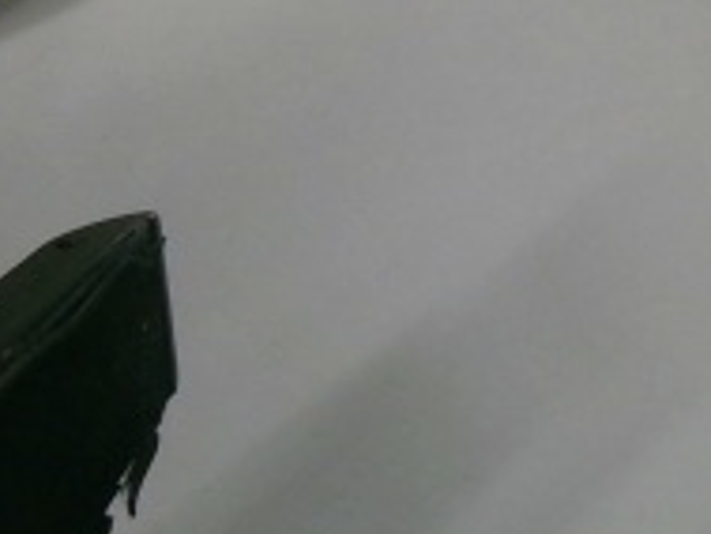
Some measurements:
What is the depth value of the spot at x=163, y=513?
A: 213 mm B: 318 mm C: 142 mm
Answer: C
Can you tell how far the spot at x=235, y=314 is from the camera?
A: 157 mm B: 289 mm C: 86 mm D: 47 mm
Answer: A
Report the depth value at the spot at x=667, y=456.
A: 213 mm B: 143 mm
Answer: B
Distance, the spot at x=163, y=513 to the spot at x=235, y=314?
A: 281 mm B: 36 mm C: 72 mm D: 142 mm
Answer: B
